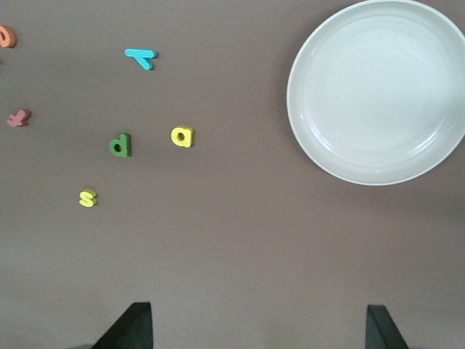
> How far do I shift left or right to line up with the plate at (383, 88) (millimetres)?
Right by 120 millimetres.
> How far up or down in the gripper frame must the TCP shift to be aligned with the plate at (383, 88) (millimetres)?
Up by 132 millimetres.
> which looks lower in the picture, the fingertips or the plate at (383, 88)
The fingertips.
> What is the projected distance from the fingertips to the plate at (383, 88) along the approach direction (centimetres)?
25.2 centimetres.
